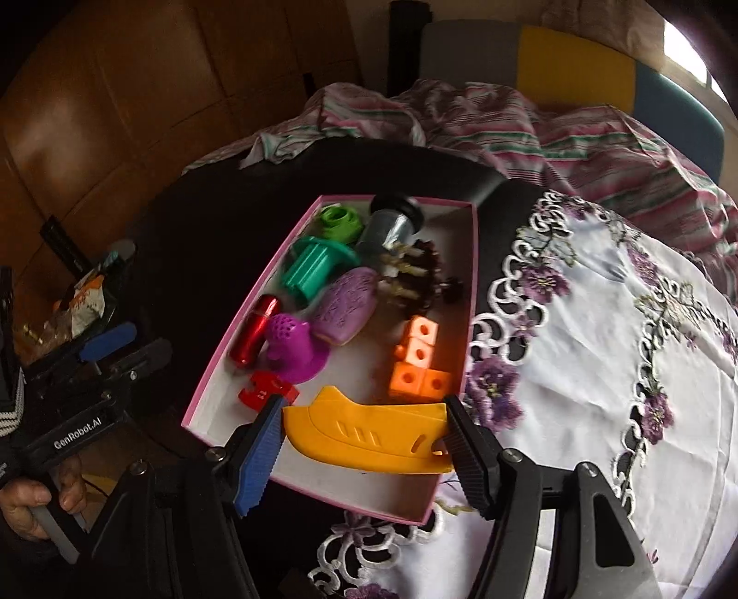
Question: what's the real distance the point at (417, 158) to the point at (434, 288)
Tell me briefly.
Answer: Around 35.6 cm.

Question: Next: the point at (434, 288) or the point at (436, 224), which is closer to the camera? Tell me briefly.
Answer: The point at (434, 288) sits closer.

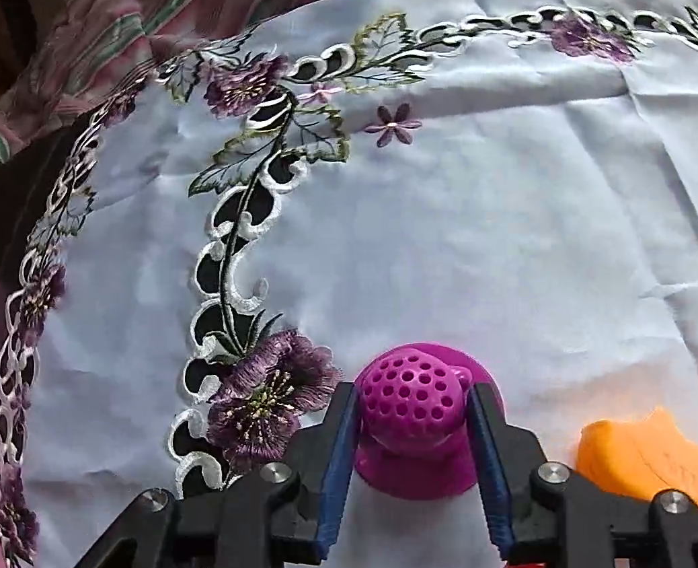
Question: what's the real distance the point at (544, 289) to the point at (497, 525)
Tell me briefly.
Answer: Around 10.2 cm.

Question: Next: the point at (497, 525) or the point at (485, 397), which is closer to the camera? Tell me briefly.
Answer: The point at (497, 525) sits closer.

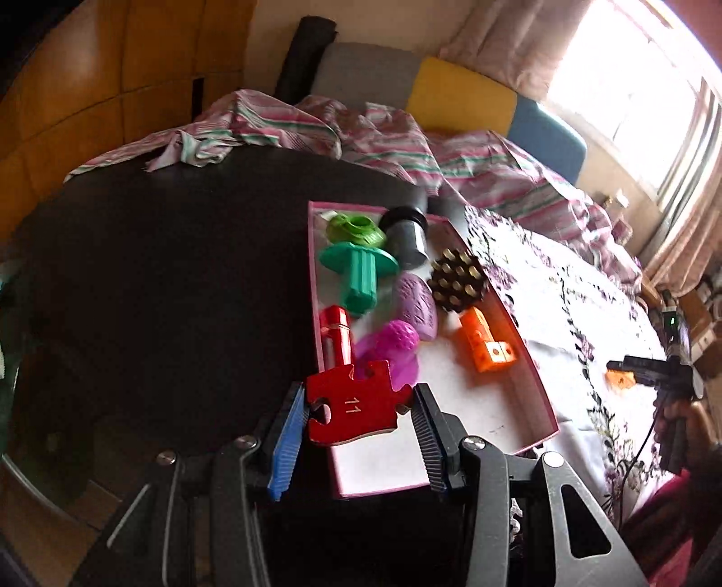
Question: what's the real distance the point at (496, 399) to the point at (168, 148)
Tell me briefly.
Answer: Around 64.6 cm.

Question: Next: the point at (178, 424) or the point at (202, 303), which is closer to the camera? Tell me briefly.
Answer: The point at (178, 424) sits closer.

